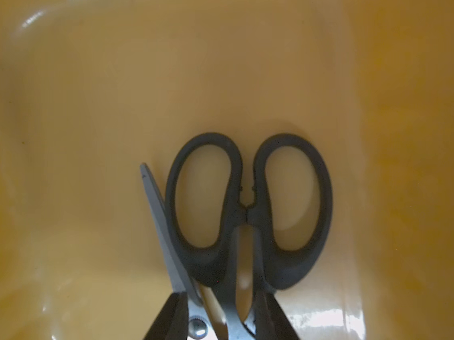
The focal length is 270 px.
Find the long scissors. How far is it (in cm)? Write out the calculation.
Position in the image: (207, 265)
Edges: (169, 273), (327, 235)
Apparent size = √((327 − 169)² + (273 − 235)²) = 163 px
Physical size ≈ 6.4 cm
Depth = focal length × physical size ÷ apparent size = 270 × 6.4 ÷ 163 = 10.6 cm
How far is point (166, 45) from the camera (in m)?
0.100
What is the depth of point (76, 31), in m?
0.104
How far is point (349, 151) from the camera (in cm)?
9.8
